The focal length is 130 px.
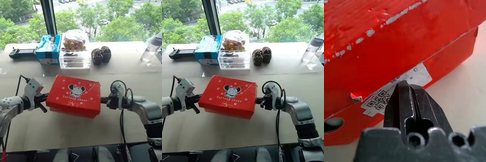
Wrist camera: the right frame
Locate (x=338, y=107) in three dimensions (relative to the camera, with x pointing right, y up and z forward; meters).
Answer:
(-0.038, -0.015, 0.074)

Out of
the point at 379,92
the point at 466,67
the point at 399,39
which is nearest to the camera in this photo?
the point at 399,39

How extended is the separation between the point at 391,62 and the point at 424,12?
0.097ft

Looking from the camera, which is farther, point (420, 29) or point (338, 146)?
point (338, 146)

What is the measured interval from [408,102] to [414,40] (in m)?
0.033

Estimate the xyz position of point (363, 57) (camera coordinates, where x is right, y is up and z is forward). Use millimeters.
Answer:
(-22, 12, 69)

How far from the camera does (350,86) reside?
0.071 m

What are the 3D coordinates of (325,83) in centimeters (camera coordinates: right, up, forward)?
(-4.0, -0.1, 6.5)

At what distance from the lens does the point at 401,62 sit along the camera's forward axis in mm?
74

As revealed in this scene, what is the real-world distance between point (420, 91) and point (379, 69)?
0.029m

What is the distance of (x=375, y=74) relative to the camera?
0.069 metres

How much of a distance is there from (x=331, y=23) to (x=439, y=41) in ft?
0.206

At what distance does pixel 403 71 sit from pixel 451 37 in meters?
0.036

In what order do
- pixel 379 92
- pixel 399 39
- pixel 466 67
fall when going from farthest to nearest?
pixel 466 67, pixel 379 92, pixel 399 39

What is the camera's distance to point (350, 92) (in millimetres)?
69

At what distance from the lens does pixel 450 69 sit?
0.132 metres

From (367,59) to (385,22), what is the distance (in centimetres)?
2.0

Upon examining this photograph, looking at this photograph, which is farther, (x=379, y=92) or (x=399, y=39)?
(x=379, y=92)

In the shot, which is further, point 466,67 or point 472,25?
point 466,67

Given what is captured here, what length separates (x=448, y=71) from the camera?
134 mm

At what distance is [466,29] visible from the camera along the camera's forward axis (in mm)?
84

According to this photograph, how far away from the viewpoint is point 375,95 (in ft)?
0.309

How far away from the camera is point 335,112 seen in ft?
0.258
